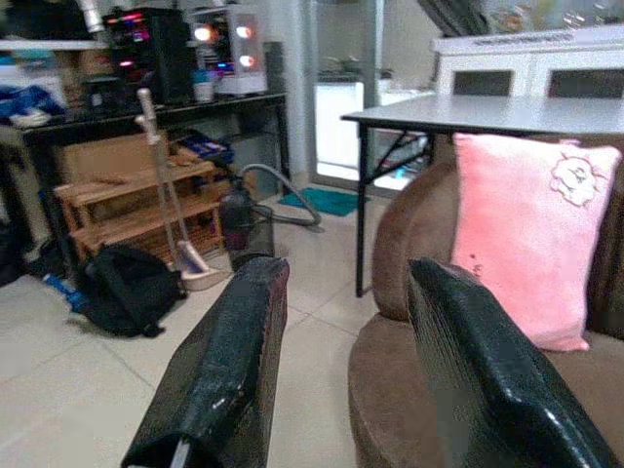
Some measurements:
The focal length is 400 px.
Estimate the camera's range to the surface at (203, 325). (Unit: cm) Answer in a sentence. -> The photo places the surface at (203, 325) at a depth of 7.1 centimeters.
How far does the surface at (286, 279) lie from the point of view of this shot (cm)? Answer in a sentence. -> From the lens, the surface at (286, 279) is about 9.6 centimeters away.
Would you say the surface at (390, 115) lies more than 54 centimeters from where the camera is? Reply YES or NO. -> YES
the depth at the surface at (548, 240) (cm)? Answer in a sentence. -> The camera sees the surface at (548, 240) at a depth of 68.2 centimeters.
